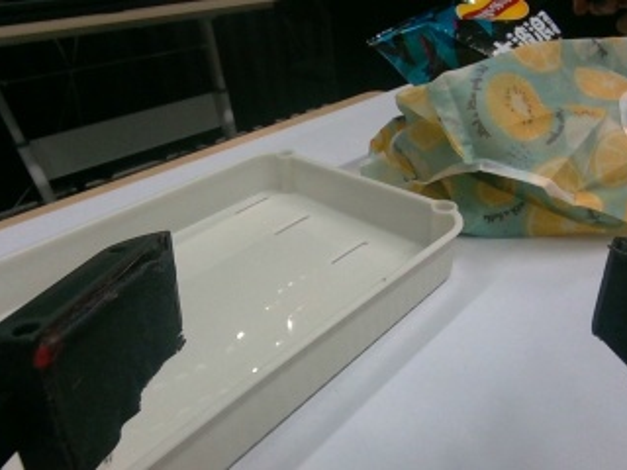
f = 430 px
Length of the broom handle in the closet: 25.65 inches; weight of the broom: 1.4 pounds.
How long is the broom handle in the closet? 25.65 inches
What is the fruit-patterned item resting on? A white tabletop
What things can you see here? A pale tray, a fruit-print bag, a shiny snack packet, a white table and black gripper jaws
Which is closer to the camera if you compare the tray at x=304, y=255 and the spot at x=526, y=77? spot at x=526, y=77
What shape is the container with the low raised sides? Rectangular
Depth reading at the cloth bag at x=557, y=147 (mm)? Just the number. 249
